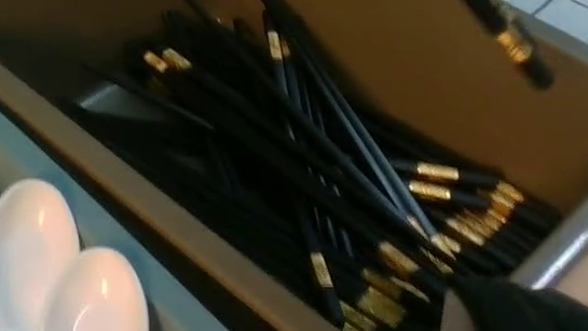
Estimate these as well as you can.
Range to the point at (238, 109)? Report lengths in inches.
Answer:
20.5 inches
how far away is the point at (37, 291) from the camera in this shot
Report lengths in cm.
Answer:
35.6 centimeters
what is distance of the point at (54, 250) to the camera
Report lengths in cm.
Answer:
36.5 centimeters
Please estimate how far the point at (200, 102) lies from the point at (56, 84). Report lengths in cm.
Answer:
8.2 centimeters
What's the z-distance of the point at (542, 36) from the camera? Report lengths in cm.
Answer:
49.1 centimeters
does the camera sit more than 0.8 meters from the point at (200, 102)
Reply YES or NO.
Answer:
NO
